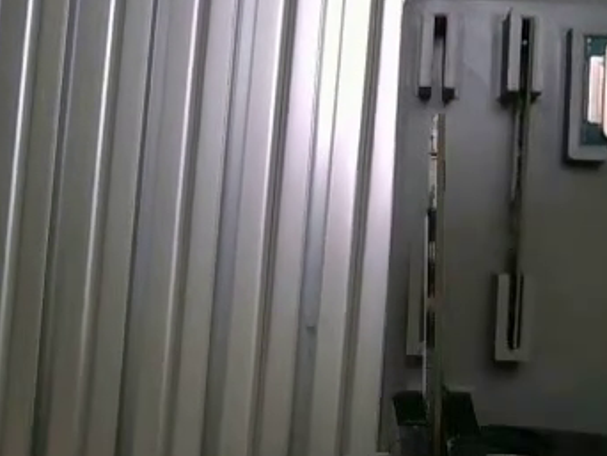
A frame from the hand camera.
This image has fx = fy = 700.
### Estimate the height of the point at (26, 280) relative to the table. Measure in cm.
0.0

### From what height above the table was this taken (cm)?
31.5

